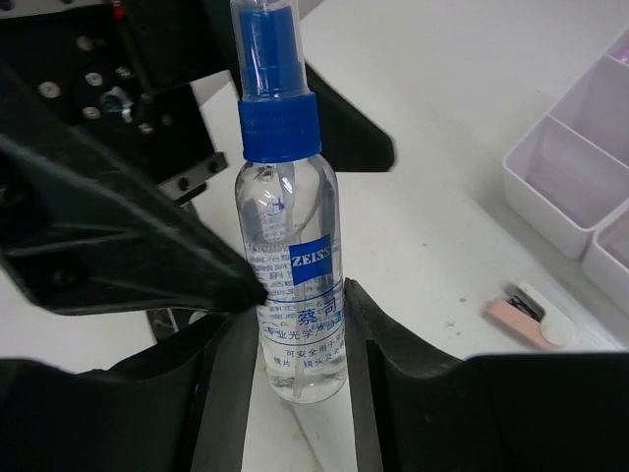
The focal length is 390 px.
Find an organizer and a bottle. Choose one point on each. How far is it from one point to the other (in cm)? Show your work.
Organizer: at (566, 171), depth ≈ 34.3 cm
Bottle: at (287, 189), depth ≈ 11.0 cm
Offset in the image plane ≈ 23.6 cm
Depth offset = 34.3 − 11.0 = 23.3 cm
Total distance = √(offset in the image plane² + depth offset²) = √(23.6² + 23.3²) = 33.2 cm
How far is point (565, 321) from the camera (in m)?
0.31
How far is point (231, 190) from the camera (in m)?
0.56
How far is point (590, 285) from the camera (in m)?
0.34
